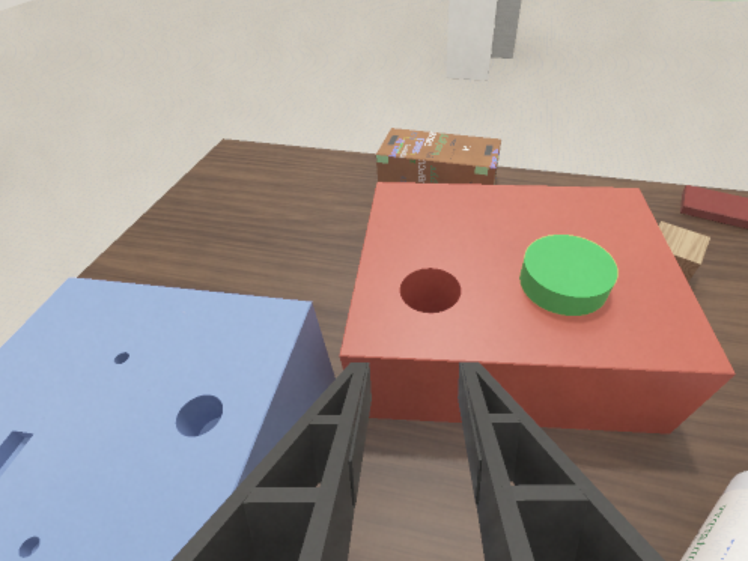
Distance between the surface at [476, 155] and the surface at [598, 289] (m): 0.19
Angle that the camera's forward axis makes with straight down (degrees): 45
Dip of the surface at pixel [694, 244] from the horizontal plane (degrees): 0
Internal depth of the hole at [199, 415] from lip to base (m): 0.02
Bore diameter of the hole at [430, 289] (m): 0.03
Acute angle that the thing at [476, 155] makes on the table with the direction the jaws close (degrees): 14
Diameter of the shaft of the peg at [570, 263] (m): 0.04
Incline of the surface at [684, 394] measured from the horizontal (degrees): 90
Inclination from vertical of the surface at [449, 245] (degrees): 90
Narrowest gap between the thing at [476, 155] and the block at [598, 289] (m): 0.06
